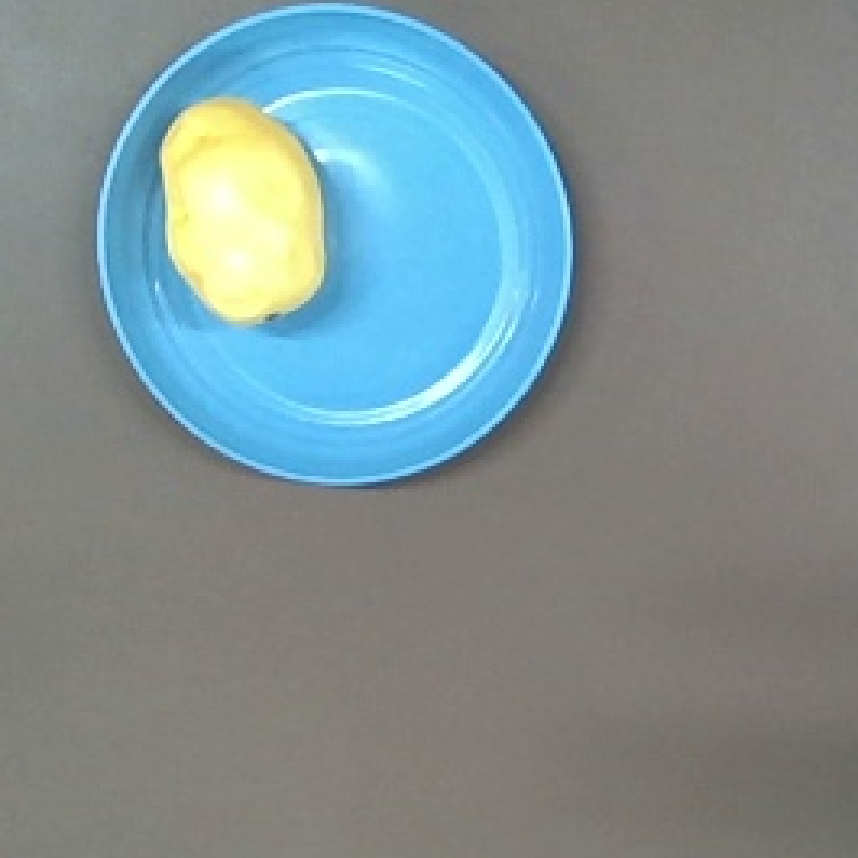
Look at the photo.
To set a sponge in the opposite half of the image from the yellow potato, should the robot put it in the left or right half? Return JSON.
Answer:
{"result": "right"}
Which of the yellow potato or the plate at (425,335) would need the larger backdrop to be photographed in full? Return JSON.
Answer:
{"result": "the plate"}
Placing a thin print of this photo face up on a lightbox and looking down, which side would the yellow potato appear on: left or right? Return JSON.
Answer:
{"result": "left"}
